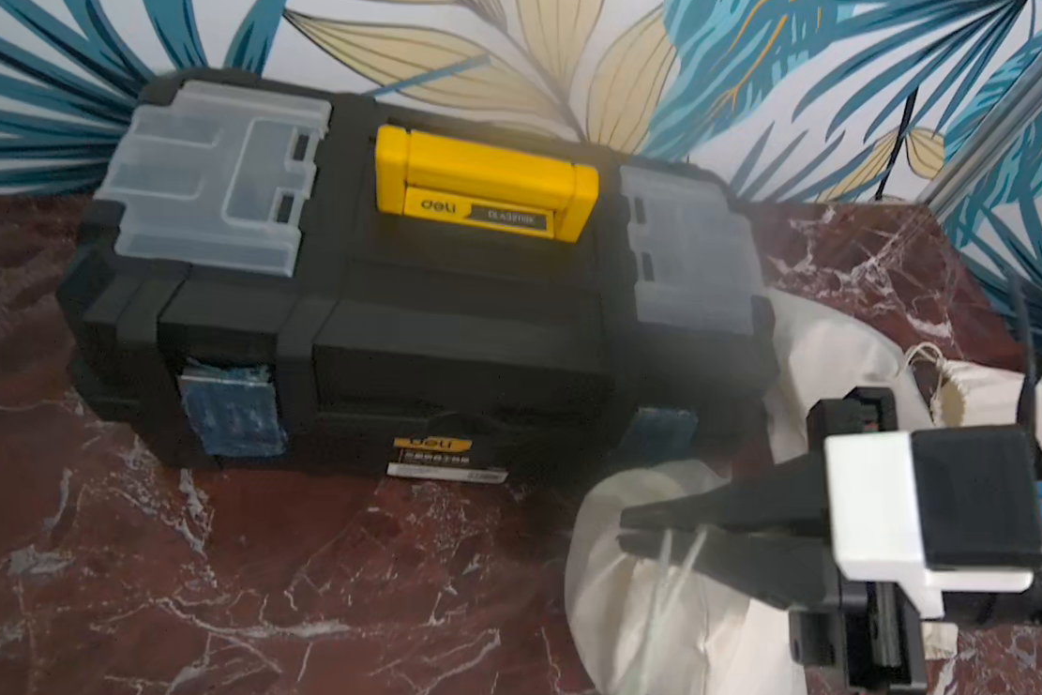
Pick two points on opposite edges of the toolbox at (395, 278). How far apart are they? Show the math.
Real size ≈ 38.5 cm
Edge pixels: (72, 262), (764, 297)
Apparent size = √((764 - 72)² + (297 - 262)²) = 693 px
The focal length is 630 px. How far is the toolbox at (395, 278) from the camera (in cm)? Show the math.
Depth = focal length · real size / apparent size = 630 · 38.5 / 693 = 35.0 cm
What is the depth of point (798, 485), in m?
0.229
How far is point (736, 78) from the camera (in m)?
0.653
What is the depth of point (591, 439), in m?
0.421
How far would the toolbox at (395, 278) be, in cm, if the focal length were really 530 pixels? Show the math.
Depth = focal length · real size / apparent size = 530 · 38.5 / 693 = 29.4 cm
